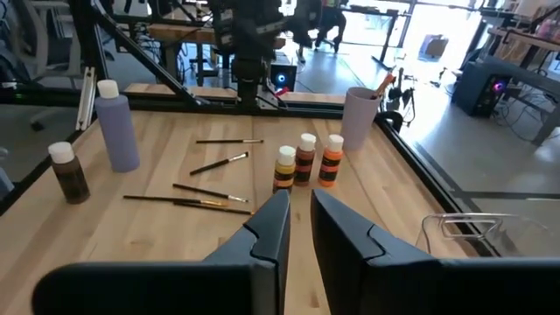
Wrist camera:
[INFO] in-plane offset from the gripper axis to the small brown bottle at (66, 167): left 12.7 inches and down 4.2 inches
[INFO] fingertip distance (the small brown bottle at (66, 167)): 17.4 inches
